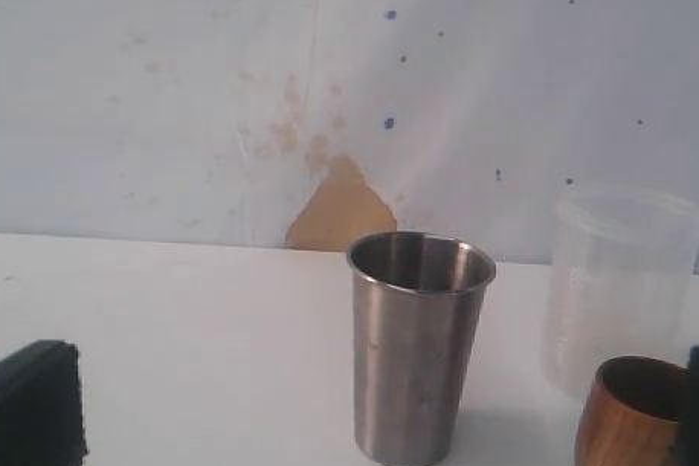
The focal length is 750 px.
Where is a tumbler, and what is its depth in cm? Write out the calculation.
Position in the image: (415, 347)
Opposite edges: (353, 350), (470, 350)
Size in pixels = 470 - 353 = 117 px
Real size ≈ 6.8 cm
Distance from the camera = focal length * real size / size in pixels = 750 * 6.8 / 117 = 43.6 cm
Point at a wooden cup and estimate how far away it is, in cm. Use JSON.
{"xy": [629, 446], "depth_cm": 39.1}
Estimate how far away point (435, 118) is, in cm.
72.5
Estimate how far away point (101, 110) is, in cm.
71.5
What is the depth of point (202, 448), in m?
0.46
